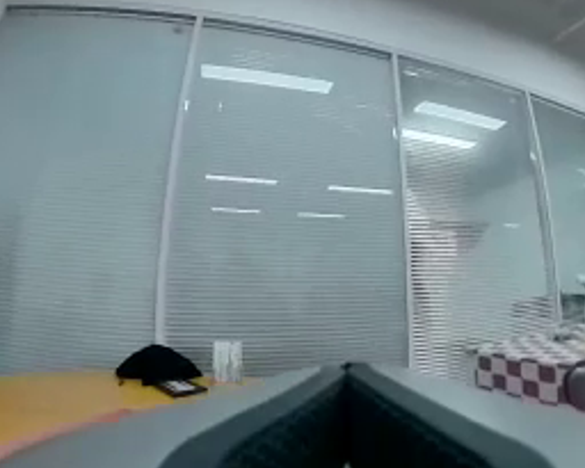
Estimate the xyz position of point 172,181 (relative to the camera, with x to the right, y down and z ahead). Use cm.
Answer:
(-50.5, -21.4, 141.7)

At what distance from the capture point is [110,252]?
133.1cm

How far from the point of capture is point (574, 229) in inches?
74.86

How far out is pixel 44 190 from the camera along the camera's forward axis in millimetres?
1303

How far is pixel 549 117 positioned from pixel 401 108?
1340 mm

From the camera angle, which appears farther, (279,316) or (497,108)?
(497,108)

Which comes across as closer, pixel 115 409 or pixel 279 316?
pixel 115 409

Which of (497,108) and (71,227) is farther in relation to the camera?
(497,108)

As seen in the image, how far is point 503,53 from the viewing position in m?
2.029

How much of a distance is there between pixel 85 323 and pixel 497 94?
2.599 metres

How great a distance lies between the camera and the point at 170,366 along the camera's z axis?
1130 mm

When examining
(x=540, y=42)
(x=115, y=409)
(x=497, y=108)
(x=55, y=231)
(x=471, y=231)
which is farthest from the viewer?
(x=540, y=42)

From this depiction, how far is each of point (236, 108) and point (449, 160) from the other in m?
1.161

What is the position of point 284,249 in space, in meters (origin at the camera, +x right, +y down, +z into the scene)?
(-0.035, 0.069, 1.482)

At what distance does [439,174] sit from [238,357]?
134.3 centimetres

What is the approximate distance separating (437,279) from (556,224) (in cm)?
106.1

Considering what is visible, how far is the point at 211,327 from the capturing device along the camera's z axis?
1.370 metres

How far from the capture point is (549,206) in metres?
1.865

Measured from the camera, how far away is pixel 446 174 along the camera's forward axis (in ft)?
5.655

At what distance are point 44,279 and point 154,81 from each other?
97.0 centimetres

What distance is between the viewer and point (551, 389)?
976mm

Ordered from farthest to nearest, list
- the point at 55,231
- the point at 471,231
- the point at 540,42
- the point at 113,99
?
the point at 540,42 → the point at 471,231 → the point at 113,99 → the point at 55,231

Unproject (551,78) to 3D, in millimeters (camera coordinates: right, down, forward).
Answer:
(2061, -1235, 2125)
